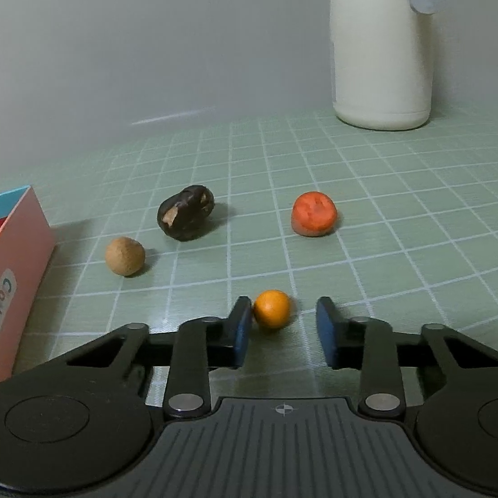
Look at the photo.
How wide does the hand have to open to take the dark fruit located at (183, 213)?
3.2 cm.
